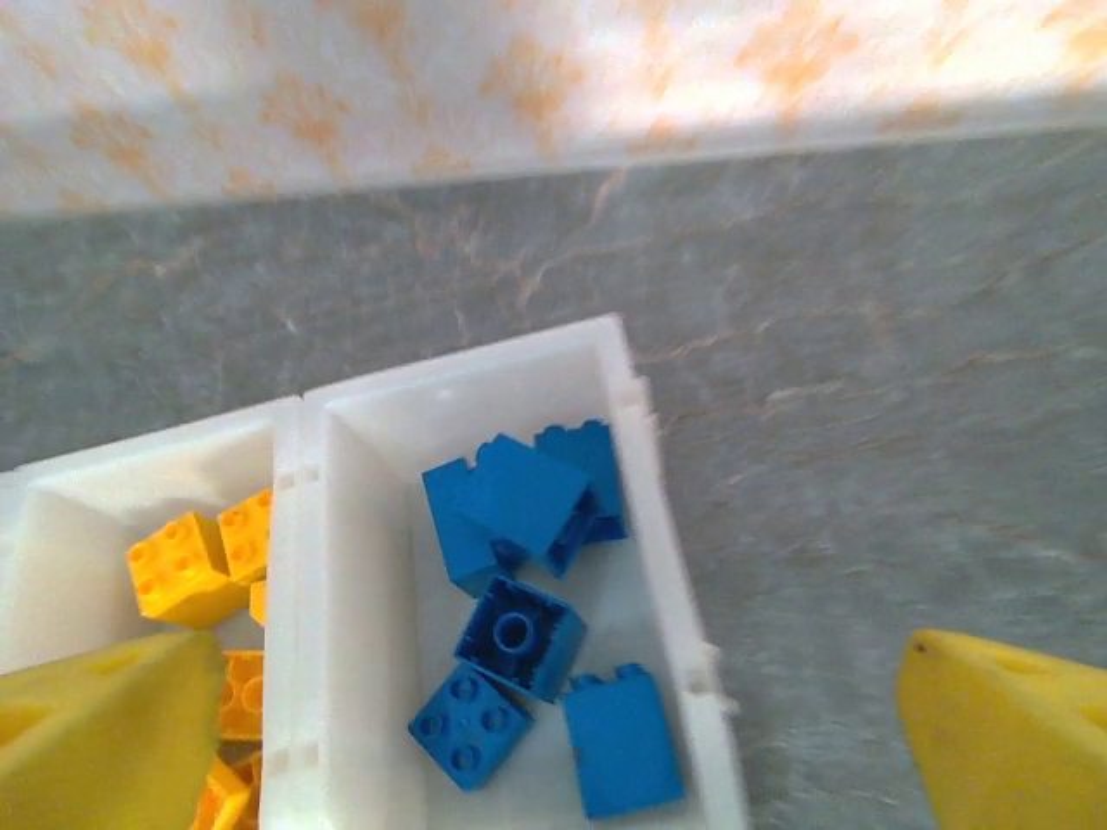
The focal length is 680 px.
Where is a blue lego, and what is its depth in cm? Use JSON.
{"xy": [625, 753], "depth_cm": 21.5}
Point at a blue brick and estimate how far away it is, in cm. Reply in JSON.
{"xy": [467, 727], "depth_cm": 23.9}
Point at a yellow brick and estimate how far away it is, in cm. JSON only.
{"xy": [244, 526], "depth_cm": 27.2}
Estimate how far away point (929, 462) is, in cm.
27.3
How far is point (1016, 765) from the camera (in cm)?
7.2
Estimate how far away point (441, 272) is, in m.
0.374
